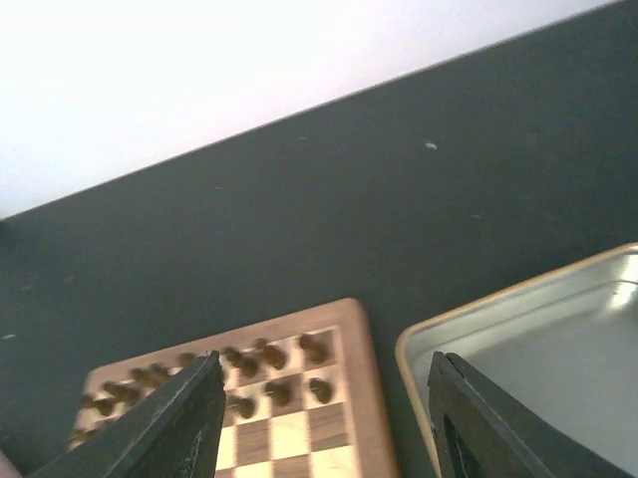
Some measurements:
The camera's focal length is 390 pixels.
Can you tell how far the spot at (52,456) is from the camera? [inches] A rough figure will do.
Close to 15 in.
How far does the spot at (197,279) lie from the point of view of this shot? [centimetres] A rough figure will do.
About 45 cm from the camera.
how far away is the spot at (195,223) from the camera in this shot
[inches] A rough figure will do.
20 in or so.
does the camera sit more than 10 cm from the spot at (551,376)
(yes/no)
Yes
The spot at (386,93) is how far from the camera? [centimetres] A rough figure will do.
The depth is 52 cm.
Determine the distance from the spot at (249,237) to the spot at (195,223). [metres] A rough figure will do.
They're about 0.10 m apart.
